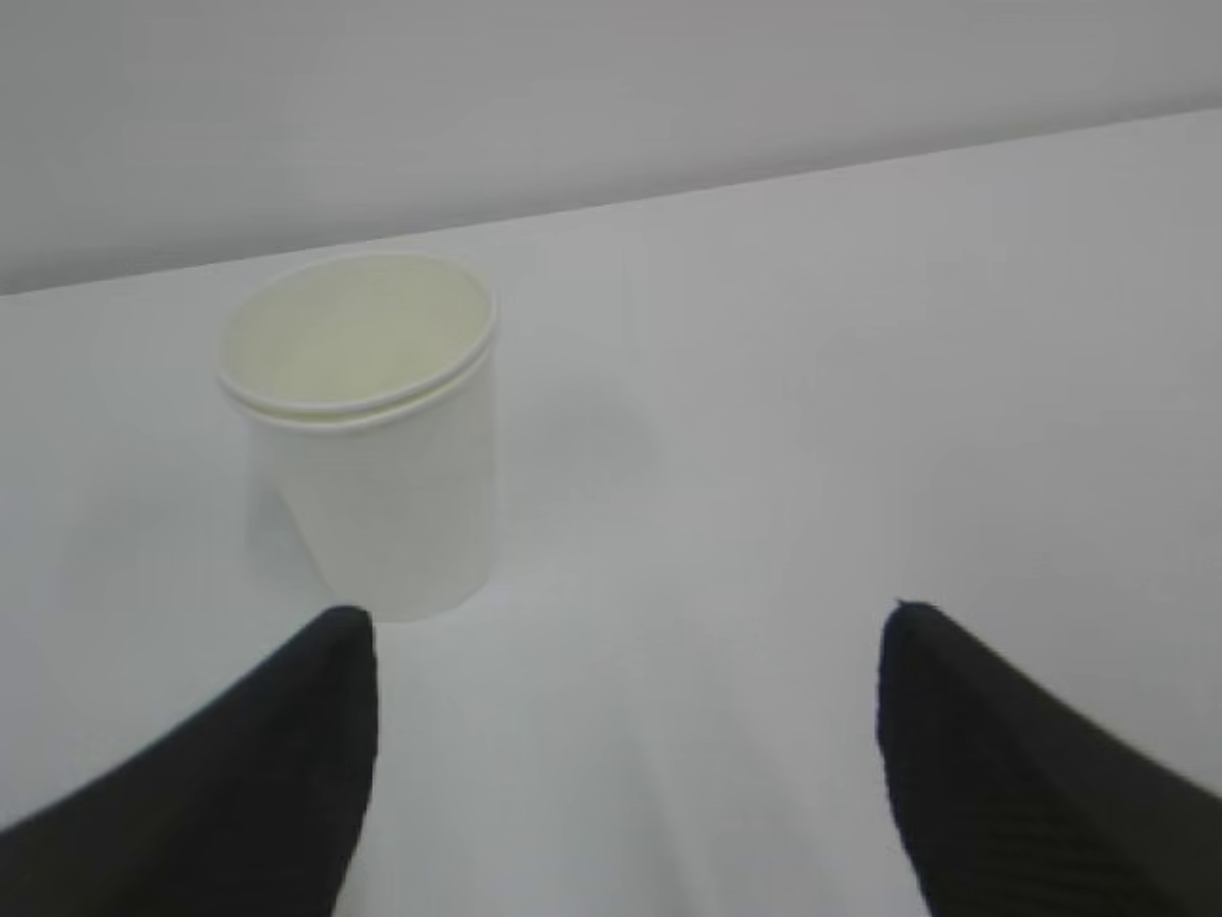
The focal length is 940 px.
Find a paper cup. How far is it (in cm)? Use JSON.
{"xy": [354, 362], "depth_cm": 27.6}
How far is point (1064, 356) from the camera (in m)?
0.371
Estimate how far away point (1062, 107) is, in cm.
56.8
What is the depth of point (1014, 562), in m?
0.286
